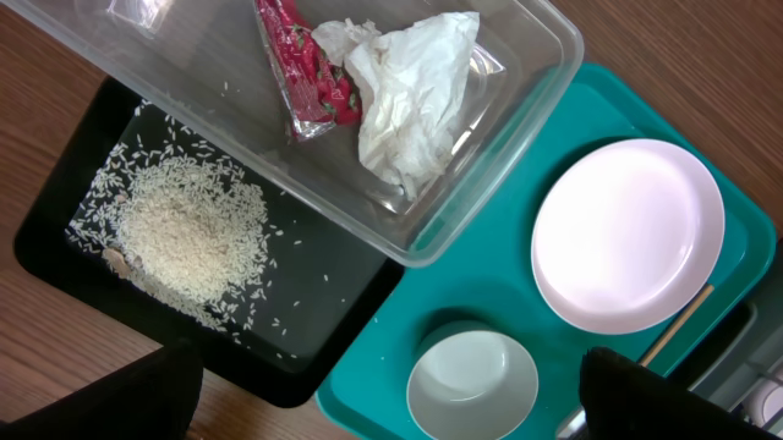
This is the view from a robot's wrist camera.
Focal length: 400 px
### In gripper terms, how much left/right and up/down until the tool tip points at the bowl @ x=474, y=374, in inches? No need to be exact.
Right 3 inches / down 10 inches.

### Is the black tray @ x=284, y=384 at a distance of less than 20 inches from the tips of the gripper fingers? Yes or no?
Yes.

### In the approach direction, what's the distance between the fingertips and the bowl @ x=474, y=374, in inches? No need to be exact.
9 inches.

